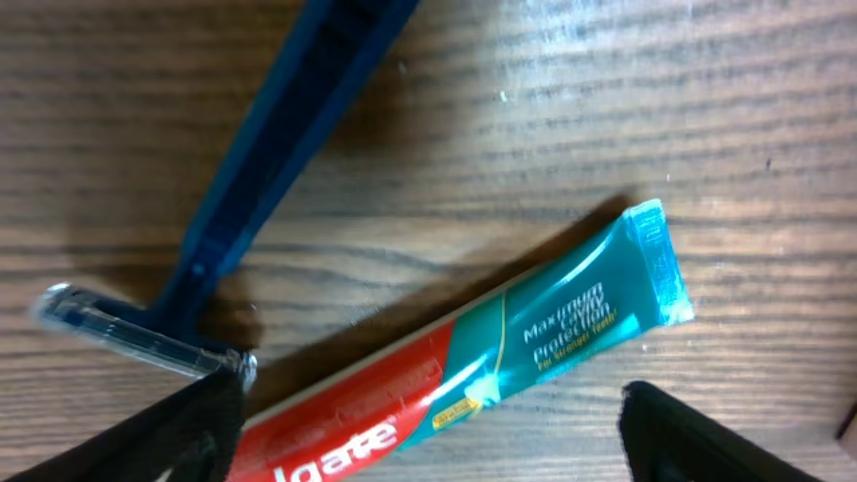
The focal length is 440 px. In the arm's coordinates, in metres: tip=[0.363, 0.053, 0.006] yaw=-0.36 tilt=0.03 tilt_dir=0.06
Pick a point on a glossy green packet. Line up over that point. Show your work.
Glossy green packet: pixel (608, 293)
Going straight down, the gripper lands at: (425, 396)
Error right in the picture: about 0.039 m
Error up in the picture: about 0.022 m
Picture right, in the arm's axes = (cos(yaw), sin(yaw)) = (cos(-0.36), sin(-0.36)) = (0.936, -0.352)
Picture up, in the arm's axes = (-sin(yaw), cos(yaw)) = (0.352, 0.936)
Move = error right * picture right + error up * picture up = 0.039 * (0.936, -0.352) + 0.022 * (0.352, 0.936) = (0.044, 0.007) m
New position = tip + move = (0.363, 0.053) + (0.044, 0.007) = (0.407, 0.060) m
Distance to move = sqrt(0.044^2 + 0.007^2) = 0.045 m
Already lined up (within 0.02 m)? 0.045 >= 0.02, so no
